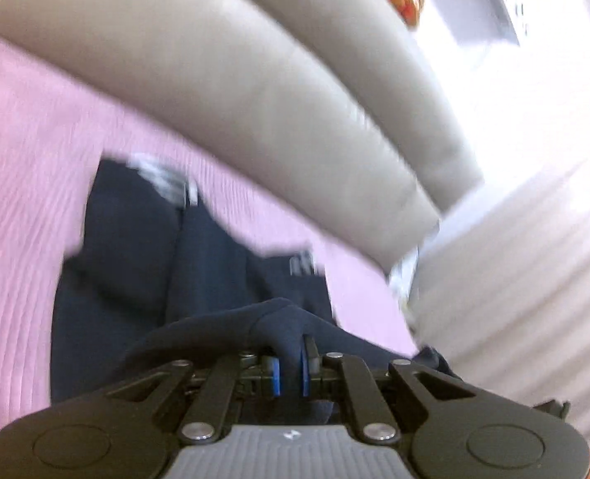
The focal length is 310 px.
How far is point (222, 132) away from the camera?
66.6 centimetres

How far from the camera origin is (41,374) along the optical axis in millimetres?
187

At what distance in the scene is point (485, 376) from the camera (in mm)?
1104

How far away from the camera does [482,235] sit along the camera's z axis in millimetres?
1306

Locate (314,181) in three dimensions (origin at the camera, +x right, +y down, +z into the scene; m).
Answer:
(0.054, -0.161, 0.859)

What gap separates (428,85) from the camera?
774mm

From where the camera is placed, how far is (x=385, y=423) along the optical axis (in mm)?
58

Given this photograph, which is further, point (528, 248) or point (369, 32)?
point (528, 248)

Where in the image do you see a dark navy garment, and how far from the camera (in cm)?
(134,270), 31.3 cm

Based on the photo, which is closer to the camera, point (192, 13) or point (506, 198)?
point (192, 13)

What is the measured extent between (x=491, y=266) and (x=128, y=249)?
1.441m

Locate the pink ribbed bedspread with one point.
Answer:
(14,203)

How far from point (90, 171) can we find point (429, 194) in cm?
109.3

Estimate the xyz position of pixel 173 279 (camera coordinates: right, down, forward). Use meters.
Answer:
(-0.142, 0.045, 0.341)

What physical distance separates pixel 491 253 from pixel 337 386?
1.476 meters

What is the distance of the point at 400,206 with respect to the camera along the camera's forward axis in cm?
106.8

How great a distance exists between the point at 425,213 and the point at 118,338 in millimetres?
1143

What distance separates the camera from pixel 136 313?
0.952 feet

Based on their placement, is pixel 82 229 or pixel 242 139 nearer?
pixel 82 229
